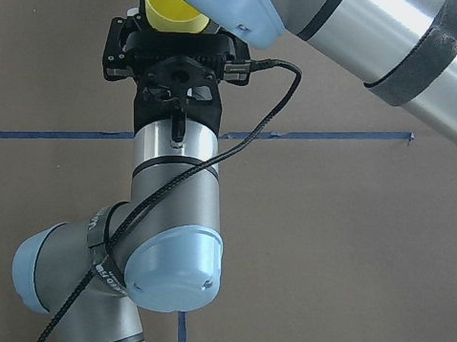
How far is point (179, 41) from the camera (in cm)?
53.0
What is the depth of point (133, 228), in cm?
53.0
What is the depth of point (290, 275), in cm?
82.7
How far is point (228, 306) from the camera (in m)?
0.820
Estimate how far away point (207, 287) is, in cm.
51.8
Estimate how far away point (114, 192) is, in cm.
86.5
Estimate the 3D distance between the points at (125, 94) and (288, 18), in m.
0.563
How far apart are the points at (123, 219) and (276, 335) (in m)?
0.337
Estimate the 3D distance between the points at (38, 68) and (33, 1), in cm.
11.8
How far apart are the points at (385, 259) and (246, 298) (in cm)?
18.5
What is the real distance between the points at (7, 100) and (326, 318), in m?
0.517
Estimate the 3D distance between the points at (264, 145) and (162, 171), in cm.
37.2
